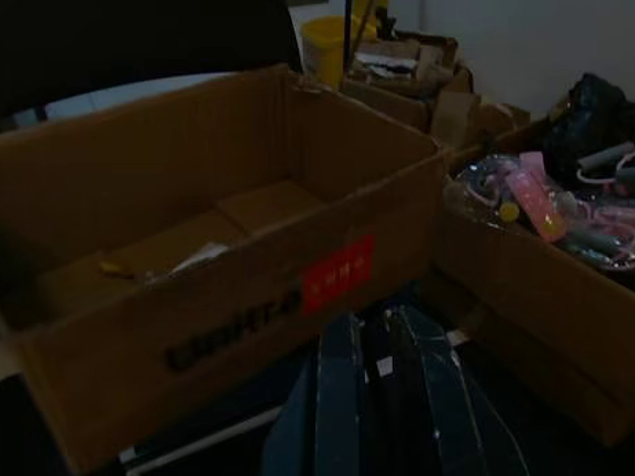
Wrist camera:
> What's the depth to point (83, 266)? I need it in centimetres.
I'd say 70.9 centimetres.
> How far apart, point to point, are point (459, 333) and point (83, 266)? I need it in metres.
Straight line: 0.739 metres.
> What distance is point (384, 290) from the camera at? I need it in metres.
Depth: 0.665 metres.
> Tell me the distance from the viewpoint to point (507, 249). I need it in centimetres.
I'd say 91.8 centimetres.
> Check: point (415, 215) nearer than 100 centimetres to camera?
yes
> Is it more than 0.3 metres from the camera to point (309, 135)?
yes
